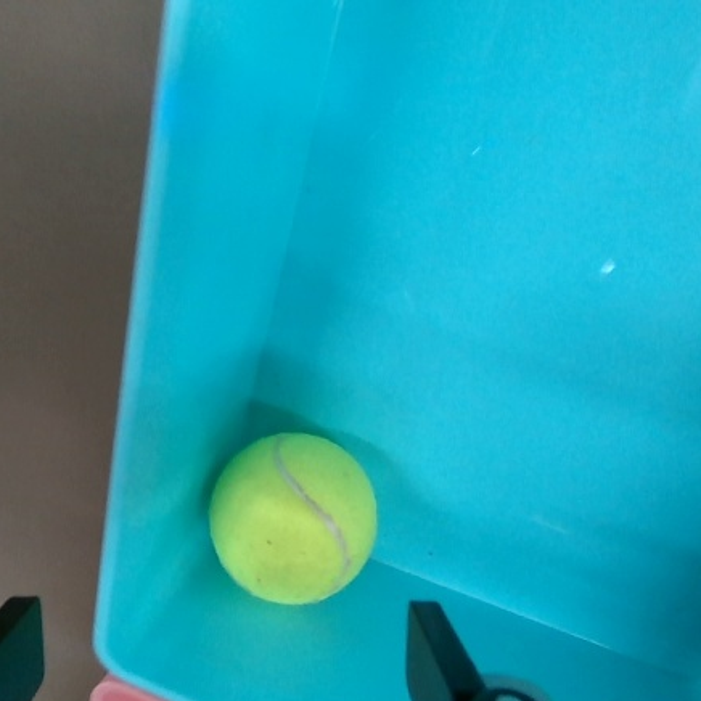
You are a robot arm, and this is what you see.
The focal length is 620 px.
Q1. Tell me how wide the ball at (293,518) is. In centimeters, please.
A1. Close to 6.4 cm.

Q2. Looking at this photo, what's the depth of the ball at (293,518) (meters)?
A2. It's about 0.224 m away.

